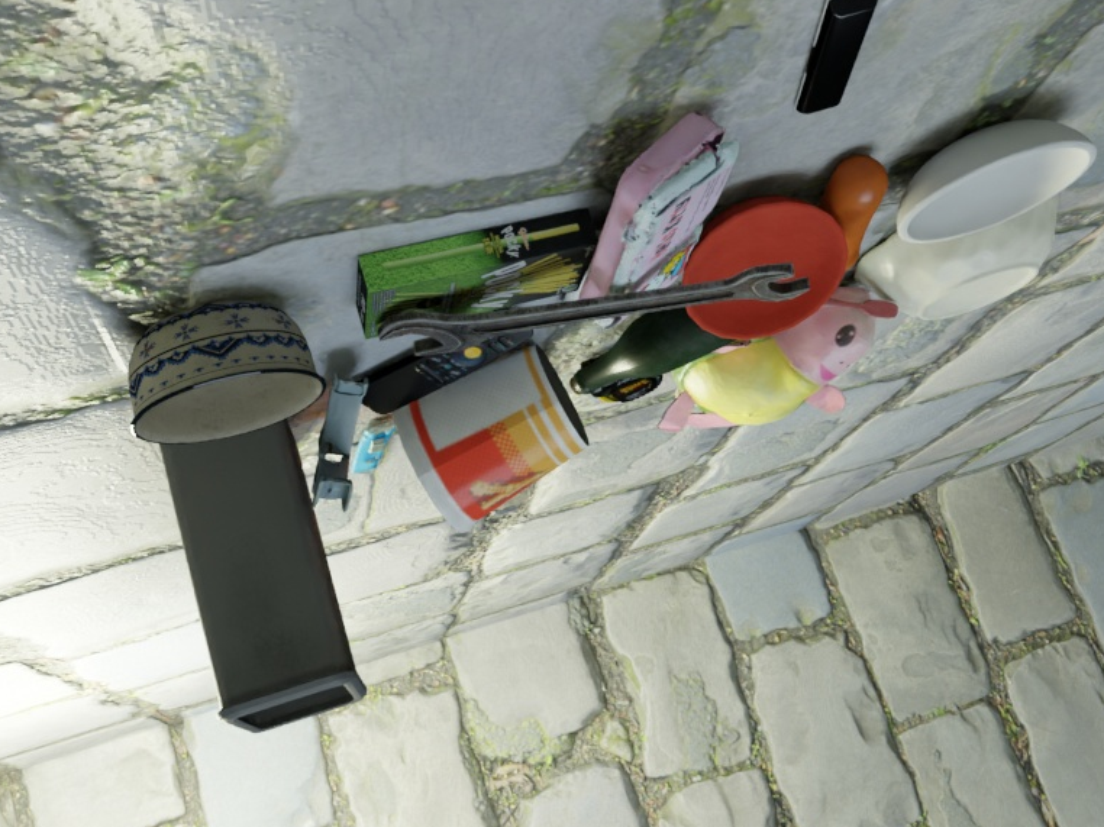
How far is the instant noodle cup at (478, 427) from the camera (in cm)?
107.4
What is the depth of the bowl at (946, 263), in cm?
117.0
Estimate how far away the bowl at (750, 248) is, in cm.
94.0
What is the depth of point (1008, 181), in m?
0.94
